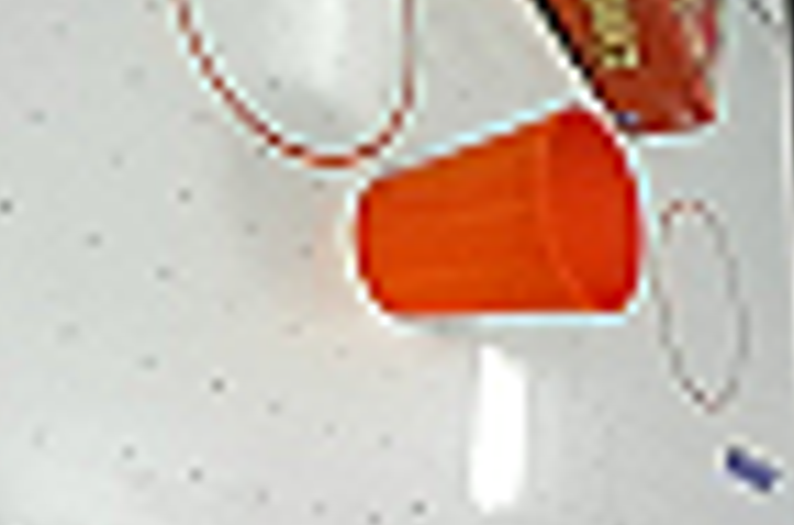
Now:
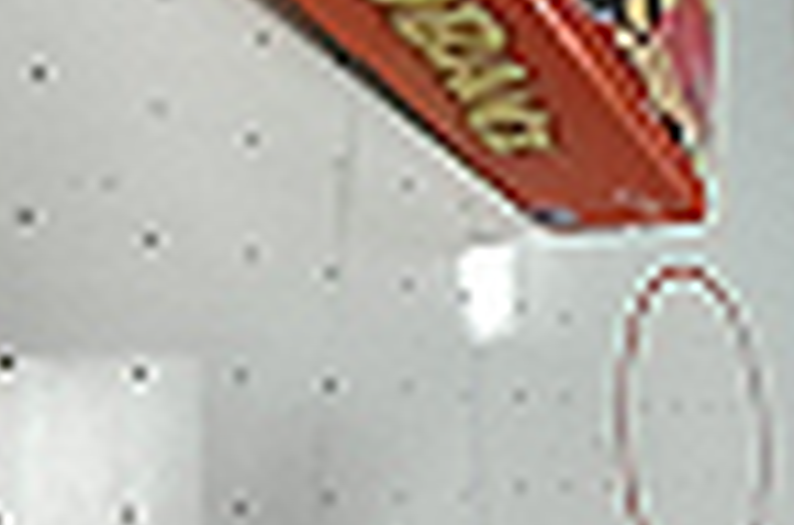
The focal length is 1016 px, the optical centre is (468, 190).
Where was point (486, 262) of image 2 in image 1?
hidden
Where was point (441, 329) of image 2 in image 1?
hidden
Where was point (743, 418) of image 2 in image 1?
[728, 315]
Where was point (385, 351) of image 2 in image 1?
hidden
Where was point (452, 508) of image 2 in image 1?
hidden
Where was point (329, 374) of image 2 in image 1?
hidden
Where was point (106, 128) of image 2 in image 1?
out of view
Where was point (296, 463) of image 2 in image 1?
hidden
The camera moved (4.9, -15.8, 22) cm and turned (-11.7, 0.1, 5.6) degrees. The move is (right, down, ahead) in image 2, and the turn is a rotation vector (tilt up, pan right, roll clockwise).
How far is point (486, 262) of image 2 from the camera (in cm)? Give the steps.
Match in image 1: hidden, so can't triangulate
Depth ≈ 28.0 cm
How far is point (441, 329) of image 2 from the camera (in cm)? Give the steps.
Match in image 1: hidden, so can't triangulate
Depth ≈ 26.0 cm
